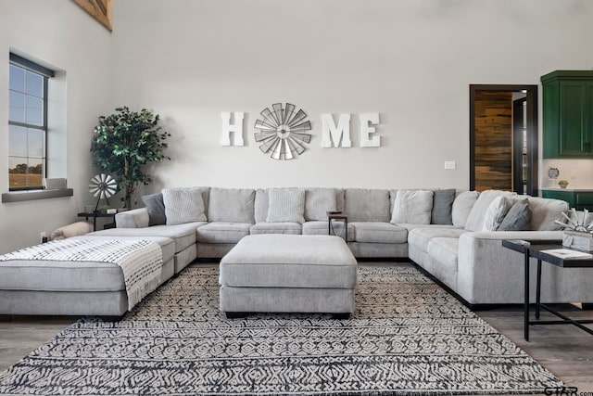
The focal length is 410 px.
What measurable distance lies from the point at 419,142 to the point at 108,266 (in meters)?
4.51

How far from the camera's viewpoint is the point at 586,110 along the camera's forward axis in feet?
18.0

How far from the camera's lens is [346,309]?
111 inches

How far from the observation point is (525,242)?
254 cm

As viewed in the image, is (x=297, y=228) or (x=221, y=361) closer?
(x=221, y=361)

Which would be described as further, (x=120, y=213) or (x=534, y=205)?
(x=120, y=213)

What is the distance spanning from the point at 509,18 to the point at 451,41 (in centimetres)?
88

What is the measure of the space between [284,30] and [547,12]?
3.75 m

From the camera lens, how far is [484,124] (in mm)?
7586

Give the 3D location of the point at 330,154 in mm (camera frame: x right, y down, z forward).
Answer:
(487, -628, 5840)

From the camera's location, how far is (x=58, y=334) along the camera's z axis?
8.45ft

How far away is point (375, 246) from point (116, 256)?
295 centimetres

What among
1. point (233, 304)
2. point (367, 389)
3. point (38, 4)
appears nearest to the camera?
point (367, 389)

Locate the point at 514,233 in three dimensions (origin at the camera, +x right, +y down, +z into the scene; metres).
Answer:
(1.65, 0.27, 3.06)

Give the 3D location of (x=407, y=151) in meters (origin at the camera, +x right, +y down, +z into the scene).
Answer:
(1.59, -0.67, 5.84)

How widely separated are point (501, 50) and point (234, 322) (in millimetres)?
5386

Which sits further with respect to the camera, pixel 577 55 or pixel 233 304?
pixel 577 55

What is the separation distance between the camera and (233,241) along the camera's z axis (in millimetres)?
4805

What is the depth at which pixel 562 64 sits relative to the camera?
5.80 meters

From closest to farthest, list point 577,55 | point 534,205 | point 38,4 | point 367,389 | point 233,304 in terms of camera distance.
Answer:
1. point 367,389
2. point 233,304
3. point 534,205
4. point 38,4
5. point 577,55

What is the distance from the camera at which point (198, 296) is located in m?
3.44

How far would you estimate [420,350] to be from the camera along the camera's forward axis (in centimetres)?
235

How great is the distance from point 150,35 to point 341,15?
2758 millimetres
